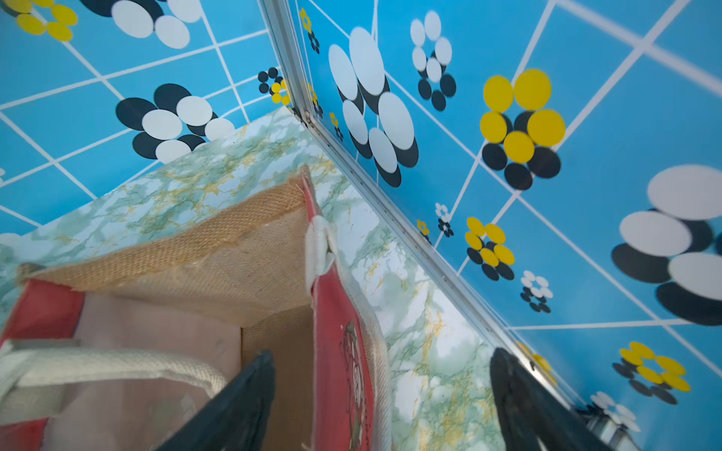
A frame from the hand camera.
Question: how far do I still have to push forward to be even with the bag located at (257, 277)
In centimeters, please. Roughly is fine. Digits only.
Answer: 14

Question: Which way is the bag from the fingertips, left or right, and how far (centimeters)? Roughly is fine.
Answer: left by 12

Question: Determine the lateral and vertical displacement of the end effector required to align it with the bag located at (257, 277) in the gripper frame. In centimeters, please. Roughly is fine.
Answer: left by 12, then down by 7

